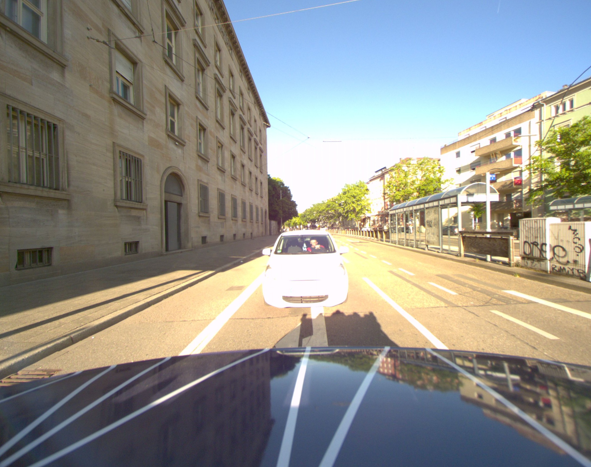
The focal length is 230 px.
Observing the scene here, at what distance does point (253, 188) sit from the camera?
31111 mm

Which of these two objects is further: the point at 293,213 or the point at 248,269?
the point at 293,213

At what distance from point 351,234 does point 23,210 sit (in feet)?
101

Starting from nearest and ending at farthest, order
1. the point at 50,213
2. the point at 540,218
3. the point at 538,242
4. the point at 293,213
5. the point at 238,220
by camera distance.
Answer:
the point at 538,242, the point at 50,213, the point at 238,220, the point at 540,218, the point at 293,213

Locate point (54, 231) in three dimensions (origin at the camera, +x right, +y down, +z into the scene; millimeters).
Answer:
(-7002, -48, 7230)

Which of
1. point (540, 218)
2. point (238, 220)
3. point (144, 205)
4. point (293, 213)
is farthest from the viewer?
point (293, 213)

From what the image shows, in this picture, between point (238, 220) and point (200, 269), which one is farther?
point (238, 220)

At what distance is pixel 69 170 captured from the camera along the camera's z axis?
7.66 meters

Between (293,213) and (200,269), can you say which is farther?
(293,213)

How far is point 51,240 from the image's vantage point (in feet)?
23.4

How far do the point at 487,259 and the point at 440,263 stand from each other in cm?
161

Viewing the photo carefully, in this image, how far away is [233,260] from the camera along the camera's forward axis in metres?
12.0

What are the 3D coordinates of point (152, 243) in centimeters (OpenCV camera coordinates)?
(-669, 46, 1145)

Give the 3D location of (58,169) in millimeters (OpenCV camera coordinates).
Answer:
(-6996, -1901, 7337)

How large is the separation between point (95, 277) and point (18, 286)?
1.65m

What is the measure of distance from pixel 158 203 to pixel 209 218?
5722 mm

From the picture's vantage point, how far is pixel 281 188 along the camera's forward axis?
59.6 meters

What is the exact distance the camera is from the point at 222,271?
30.3 feet

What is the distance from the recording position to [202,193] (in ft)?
54.7

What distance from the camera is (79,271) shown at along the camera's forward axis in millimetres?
7940

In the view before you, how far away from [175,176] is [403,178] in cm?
3701

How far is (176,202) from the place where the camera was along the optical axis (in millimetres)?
13850

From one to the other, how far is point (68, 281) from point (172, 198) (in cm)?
704
